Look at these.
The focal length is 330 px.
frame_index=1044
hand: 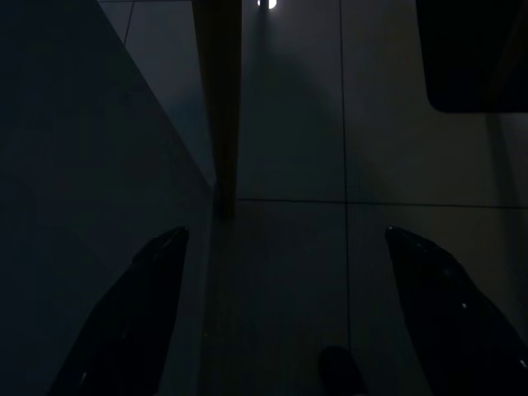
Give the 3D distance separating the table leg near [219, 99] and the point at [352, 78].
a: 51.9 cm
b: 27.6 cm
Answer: a
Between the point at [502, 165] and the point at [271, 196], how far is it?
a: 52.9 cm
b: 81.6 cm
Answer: a
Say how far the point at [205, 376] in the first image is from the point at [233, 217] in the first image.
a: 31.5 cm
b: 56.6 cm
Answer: a
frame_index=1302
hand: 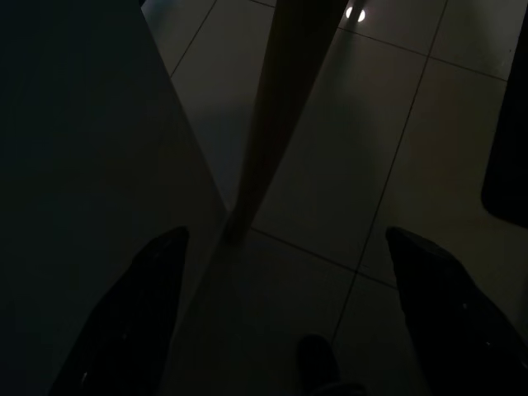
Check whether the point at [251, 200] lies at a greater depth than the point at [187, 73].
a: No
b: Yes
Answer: a
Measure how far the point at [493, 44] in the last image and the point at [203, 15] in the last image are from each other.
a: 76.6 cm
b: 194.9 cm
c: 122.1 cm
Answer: a
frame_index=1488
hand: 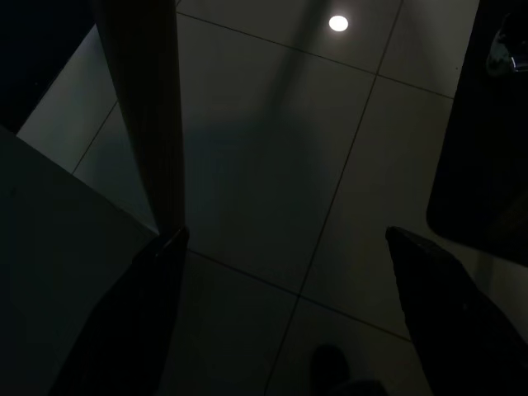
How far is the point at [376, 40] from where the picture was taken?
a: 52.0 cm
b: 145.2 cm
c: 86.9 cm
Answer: c
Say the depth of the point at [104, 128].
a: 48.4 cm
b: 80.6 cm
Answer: b
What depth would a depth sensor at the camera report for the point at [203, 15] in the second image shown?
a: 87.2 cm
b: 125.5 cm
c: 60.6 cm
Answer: a
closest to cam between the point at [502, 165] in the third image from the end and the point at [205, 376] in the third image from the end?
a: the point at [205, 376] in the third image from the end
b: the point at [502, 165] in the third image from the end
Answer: a
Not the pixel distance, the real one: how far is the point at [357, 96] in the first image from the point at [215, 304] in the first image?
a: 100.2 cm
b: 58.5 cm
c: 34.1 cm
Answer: b
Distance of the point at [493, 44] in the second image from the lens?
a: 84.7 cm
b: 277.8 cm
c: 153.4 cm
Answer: a
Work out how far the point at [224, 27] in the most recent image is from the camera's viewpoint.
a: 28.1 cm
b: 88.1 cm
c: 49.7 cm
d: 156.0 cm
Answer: b
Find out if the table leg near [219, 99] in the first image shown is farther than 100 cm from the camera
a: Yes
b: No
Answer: b
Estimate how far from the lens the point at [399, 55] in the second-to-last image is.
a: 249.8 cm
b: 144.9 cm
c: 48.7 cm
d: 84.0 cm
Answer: d
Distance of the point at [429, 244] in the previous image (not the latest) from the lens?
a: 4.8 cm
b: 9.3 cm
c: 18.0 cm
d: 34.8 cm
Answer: b
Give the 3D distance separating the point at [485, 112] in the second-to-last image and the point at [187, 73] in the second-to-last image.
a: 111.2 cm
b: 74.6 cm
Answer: b
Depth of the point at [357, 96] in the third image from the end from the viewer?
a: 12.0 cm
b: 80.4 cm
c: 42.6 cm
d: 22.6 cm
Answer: b
